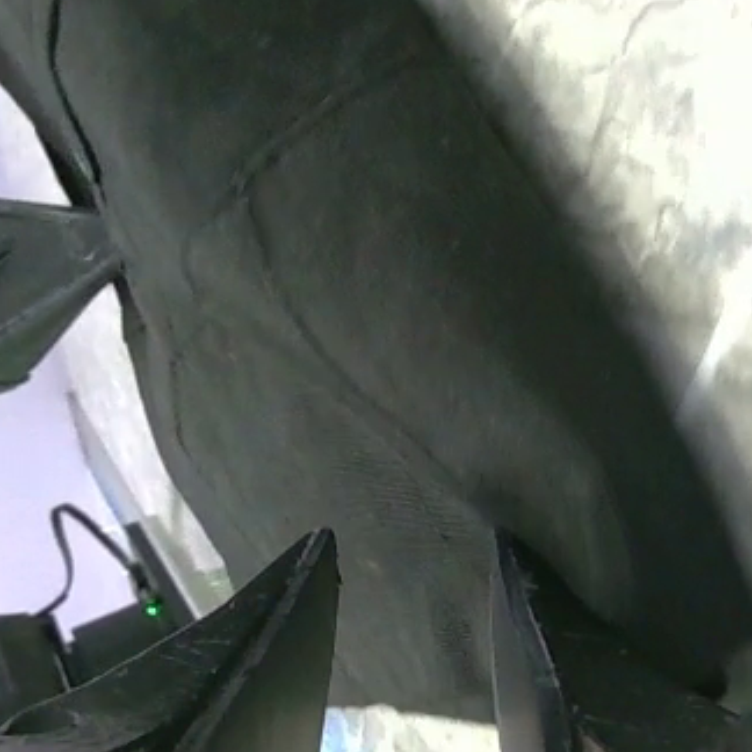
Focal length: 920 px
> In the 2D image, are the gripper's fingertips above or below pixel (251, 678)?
The gripper's fingertips appear above pixel (251, 678) in the 2D image.
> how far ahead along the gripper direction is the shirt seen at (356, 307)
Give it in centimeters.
Around 2.5 centimeters forward.
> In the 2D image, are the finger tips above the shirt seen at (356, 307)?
No.
